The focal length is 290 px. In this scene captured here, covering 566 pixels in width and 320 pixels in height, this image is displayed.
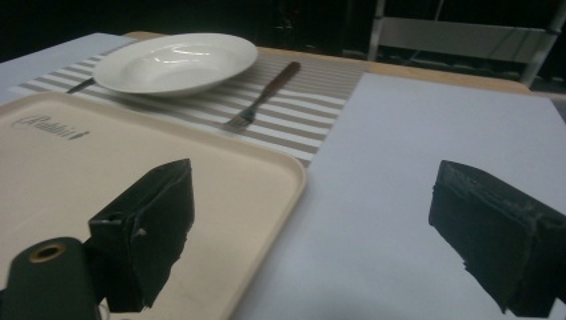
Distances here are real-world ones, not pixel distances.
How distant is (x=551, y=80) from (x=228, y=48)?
2.136 metres

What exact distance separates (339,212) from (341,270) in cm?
4.8

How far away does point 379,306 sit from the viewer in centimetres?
16.8

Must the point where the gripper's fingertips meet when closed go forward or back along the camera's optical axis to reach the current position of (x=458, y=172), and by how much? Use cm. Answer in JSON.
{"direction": "back", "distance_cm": 3.1}

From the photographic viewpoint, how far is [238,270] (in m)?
0.184

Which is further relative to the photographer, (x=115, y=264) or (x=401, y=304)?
(x=401, y=304)

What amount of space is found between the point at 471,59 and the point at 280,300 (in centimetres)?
214.5

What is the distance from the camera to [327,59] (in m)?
0.504

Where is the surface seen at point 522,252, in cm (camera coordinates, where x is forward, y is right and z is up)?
(6.3, 5.2, -2.0)

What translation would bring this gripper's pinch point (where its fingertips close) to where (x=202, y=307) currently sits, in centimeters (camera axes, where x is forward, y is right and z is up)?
(5.4, -5.5, -7.8)

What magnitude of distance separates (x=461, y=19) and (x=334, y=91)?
1759 mm

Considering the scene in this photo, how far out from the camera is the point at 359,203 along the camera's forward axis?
0.749 feet

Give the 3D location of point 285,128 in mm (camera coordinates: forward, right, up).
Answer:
(312, 3, 33)

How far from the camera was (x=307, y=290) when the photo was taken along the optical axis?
0.580 ft

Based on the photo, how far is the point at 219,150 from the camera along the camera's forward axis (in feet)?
0.920

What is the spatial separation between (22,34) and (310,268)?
0.963 metres

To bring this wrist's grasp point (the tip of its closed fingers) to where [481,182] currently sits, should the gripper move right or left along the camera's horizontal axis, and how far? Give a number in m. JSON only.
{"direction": "right", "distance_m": 0.044}

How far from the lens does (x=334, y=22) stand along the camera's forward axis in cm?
170.0

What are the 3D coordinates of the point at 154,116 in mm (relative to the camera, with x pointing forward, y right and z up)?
(339, -150, 50)

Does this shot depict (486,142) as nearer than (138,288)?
No

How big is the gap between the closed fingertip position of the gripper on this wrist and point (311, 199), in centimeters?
12.5

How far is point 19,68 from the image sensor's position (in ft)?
1.544

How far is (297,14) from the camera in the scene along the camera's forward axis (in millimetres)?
1925

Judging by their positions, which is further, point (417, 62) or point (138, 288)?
point (417, 62)

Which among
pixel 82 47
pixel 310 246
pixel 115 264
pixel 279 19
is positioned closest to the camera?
pixel 115 264

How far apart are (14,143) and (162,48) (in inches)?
9.20

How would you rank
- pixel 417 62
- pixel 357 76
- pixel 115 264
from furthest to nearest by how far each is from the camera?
pixel 417 62 → pixel 357 76 → pixel 115 264
